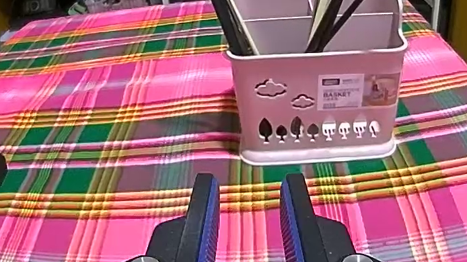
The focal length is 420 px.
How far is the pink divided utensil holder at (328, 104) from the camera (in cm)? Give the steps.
Real size ≈ 13.9 cm
Edge pixels: (232, 75), (402, 66)
Size in pixels = √((402 - 232)² + (75 - 66)²) = 170 px
Depth = focal length · real size / size in pixels = 420 · 13.9 / 170 = 34.3 cm
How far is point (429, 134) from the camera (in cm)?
38.3
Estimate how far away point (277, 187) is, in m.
0.350
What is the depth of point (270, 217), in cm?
32.3
